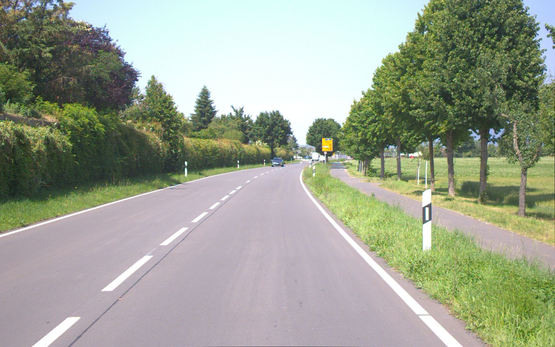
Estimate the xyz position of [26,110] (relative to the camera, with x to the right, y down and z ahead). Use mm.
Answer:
(-7965, -1906, 31668)

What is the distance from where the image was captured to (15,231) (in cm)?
2005

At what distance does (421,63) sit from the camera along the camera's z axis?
180 feet

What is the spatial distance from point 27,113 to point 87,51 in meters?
11.3

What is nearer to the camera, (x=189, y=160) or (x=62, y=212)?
(x=62, y=212)

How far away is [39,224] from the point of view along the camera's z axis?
21.9 metres

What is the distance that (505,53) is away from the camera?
44607 millimetres

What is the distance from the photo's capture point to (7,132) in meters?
25.6

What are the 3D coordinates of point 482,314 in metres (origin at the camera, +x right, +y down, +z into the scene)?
(1.84, 1.28, 8.83)

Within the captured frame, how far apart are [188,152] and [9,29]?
115 ft

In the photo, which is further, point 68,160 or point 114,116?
point 114,116

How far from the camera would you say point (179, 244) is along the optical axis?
17281 millimetres

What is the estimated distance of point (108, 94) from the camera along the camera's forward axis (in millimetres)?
48913

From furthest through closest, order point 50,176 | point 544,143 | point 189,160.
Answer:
point 189,160
point 544,143
point 50,176

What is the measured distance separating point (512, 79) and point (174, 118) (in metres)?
32.3

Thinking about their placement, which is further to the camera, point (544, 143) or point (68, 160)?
point (544, 143)

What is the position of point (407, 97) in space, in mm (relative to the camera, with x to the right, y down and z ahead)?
(7123, -3894, 53672)

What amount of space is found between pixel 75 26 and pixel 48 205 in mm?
20705

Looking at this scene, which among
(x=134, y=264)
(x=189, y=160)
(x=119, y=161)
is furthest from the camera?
(x=189, y=160)

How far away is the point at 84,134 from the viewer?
38.1 meters

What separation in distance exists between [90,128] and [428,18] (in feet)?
76.4

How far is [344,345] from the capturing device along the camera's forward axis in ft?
26.8

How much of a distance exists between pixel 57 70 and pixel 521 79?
20.7 meters
